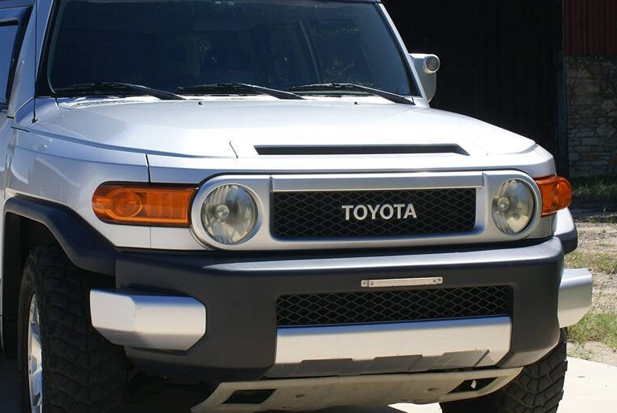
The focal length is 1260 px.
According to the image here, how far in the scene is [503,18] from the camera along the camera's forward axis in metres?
29.1

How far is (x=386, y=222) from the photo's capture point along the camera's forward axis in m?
4.54

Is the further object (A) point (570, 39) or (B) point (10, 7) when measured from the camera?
(A) point (570, 39)

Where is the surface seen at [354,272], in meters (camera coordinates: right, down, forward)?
(0.16, 0.23, 4.35)

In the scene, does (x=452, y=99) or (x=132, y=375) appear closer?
(x=132, y=375)

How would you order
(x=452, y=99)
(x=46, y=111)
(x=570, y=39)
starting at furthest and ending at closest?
1. (x=452, y=99)
2. (x=570, y=39)
3. (x=46, y=111)

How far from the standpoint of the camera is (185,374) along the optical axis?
14.4 feet

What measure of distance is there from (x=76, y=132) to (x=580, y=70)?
20.7m

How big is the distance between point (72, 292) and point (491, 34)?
1015 inches

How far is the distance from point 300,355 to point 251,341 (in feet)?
0.60

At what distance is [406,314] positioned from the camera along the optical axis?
14.8 feet

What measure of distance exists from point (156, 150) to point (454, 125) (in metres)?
1.27

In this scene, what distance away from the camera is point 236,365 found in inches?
169

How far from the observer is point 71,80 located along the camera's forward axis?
18.0 ft

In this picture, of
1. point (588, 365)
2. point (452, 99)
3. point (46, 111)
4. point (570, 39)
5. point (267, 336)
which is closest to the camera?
point (267, 336)

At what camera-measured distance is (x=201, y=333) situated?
4.24 m

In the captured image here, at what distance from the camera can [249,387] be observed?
443cm

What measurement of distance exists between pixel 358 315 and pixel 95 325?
0.92 meters

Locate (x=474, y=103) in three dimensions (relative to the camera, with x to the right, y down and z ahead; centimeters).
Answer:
(395, -246, 3004)

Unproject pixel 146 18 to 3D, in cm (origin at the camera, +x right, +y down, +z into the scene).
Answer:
(-74, -85, 567)

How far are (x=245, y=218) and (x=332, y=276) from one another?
1.18 feet

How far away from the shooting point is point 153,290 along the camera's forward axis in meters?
4.30

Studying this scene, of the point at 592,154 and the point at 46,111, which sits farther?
the point at 592,154
